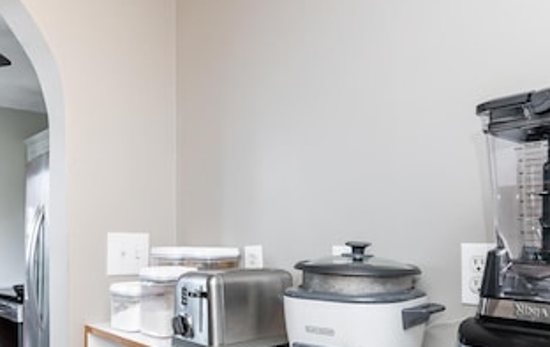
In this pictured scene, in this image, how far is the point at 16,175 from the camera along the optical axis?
14.3 feet

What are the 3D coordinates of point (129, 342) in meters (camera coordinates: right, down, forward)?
(-0.39, 0.46, 1.32)

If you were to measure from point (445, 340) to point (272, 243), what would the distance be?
0.60 m

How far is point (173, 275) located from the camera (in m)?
1.37

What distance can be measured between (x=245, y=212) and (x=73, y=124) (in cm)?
60

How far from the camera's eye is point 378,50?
1257 mm

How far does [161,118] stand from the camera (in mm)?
1860

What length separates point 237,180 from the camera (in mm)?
1632

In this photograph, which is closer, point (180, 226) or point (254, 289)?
point (254, 289)

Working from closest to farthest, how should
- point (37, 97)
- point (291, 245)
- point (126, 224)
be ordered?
point (291, 245), point (126, 224), point (37, 97)

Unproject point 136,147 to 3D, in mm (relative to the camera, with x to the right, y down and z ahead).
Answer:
(-480, -83, 1776)

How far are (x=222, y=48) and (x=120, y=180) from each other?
56 cm

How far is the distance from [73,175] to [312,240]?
0.79 metres

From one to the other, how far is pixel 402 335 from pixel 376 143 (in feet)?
1.58

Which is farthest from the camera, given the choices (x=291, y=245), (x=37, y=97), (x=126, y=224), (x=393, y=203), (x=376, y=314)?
(x=37, y=97)

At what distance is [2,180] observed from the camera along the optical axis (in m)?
4.26

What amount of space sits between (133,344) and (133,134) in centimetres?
75

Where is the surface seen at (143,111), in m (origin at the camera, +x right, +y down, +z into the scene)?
(-0.46, -0.21, 1.81)

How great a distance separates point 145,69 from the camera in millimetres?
1847

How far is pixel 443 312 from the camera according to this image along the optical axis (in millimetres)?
1051

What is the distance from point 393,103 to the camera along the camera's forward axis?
120 centimetres

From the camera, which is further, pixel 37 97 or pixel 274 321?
pixel 37 97

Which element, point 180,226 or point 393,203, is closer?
point 393,203
